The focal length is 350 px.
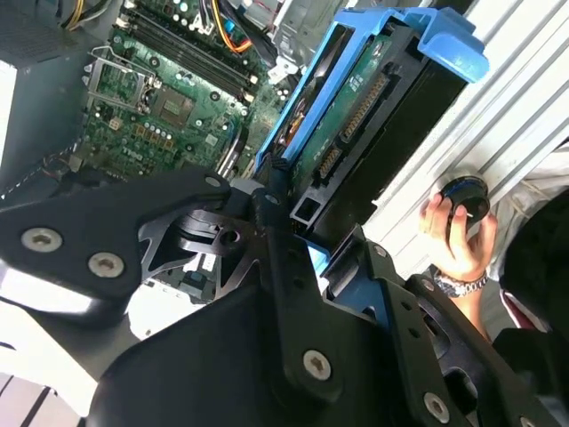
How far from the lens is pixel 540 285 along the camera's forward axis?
72.6 cm

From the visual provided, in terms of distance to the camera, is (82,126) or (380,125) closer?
(380,125)

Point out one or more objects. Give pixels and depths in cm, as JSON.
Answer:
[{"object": "disk", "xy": [355, 98], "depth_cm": 11.7}]

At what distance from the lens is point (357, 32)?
13.7cm

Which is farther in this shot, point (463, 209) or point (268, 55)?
point (463, 209)

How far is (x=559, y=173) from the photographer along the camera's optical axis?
69.3 centimetres

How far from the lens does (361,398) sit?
0.221ft

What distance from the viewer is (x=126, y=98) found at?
0.415 meters

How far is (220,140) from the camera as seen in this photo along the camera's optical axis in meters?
0.444

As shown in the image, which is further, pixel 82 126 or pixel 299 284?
pixel 82 126

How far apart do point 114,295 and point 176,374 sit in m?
0.018

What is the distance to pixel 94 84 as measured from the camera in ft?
1.277

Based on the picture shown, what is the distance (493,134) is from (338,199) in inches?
16.62

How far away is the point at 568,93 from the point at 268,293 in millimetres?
518

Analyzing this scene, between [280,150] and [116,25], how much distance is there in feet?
1.040

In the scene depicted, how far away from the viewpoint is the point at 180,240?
0.108 metres

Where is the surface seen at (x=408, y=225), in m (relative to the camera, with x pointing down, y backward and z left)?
(0.021, -0.533, -0.190)

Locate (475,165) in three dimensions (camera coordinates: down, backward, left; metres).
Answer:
(-0.063, -0.477, -0.262)
